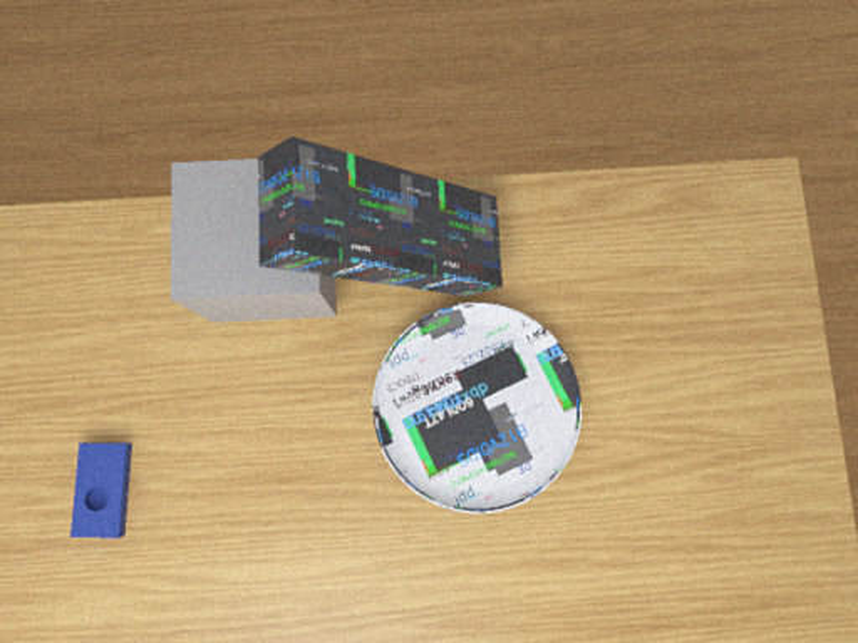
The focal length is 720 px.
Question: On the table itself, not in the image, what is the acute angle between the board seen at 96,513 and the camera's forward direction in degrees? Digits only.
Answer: 1

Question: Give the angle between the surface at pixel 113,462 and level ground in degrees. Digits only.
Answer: 0

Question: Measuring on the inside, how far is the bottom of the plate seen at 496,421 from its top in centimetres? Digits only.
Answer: 1.0

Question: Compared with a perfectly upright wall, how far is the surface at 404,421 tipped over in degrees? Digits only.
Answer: 90

